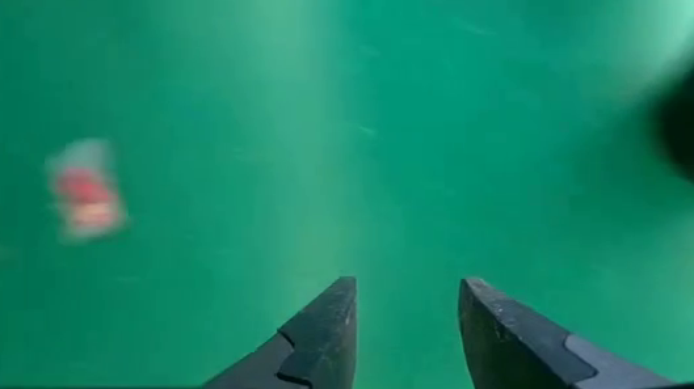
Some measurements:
What about the red candy packet @ <84, 186>, within 0.55 m of the jaw tips?
a. No
b. Yes
b
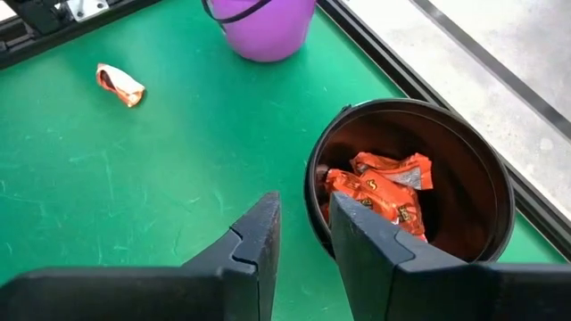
What about the purple cup, within 0.4 m of the jaw tips?
a. Yes
b. No
a
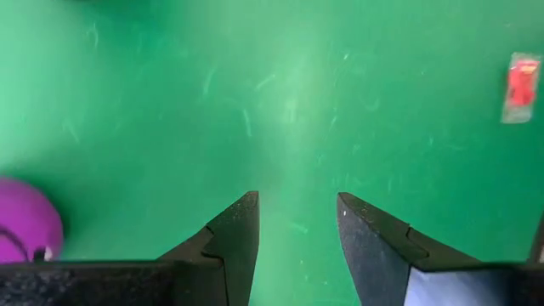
What about the purple cup, within 0.1 m of the jaw tips?
a. No
b. Yes
a
